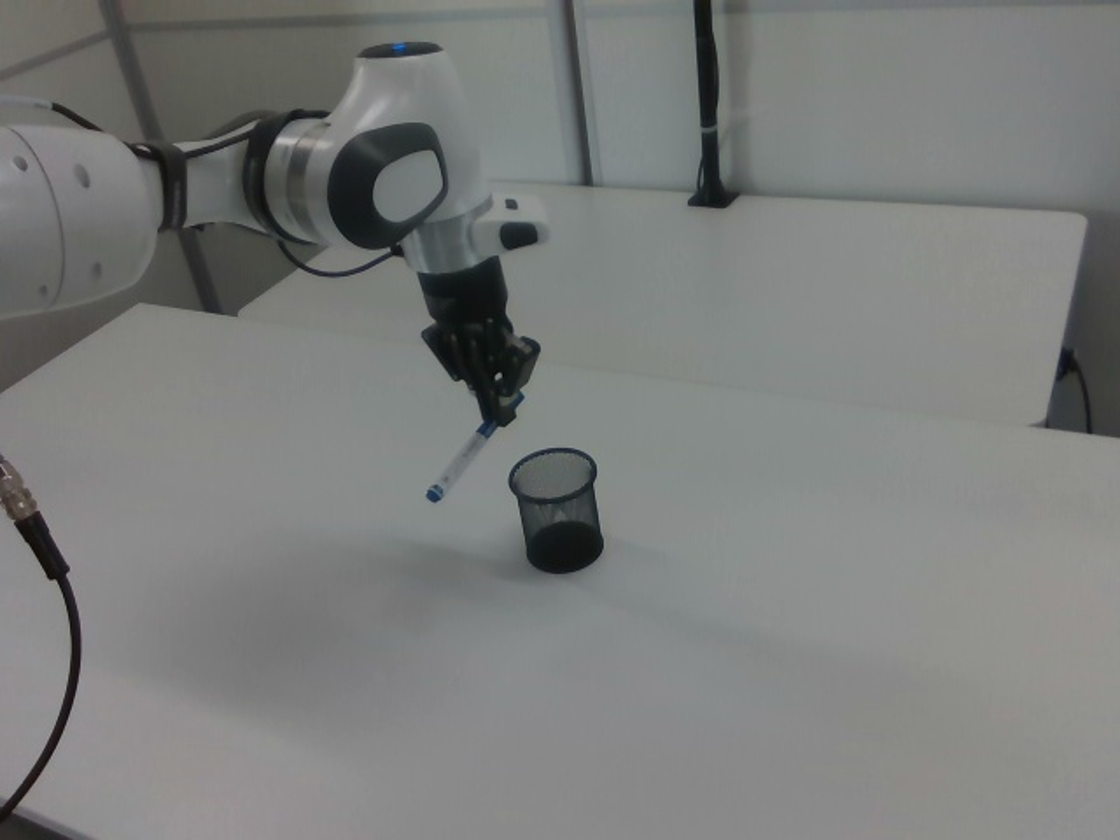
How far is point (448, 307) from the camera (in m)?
0.927
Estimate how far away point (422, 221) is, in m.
0.876
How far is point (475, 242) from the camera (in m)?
0.891
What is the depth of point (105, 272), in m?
0.635
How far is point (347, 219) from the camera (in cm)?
78.6
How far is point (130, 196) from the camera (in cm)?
63.5
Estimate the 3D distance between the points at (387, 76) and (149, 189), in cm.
22.6
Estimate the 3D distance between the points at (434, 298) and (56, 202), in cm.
37.2
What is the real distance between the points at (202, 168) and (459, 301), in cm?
23.5
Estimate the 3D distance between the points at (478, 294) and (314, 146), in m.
0.199
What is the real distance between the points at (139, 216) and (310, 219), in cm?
17.4
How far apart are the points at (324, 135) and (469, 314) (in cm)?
20.7
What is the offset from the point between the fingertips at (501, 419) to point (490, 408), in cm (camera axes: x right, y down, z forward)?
-1.0, -1.0, -0.3
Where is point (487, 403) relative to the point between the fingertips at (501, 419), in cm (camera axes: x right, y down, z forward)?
-1.3, -1.5, -0.8
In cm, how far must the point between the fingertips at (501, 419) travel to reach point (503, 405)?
3.0
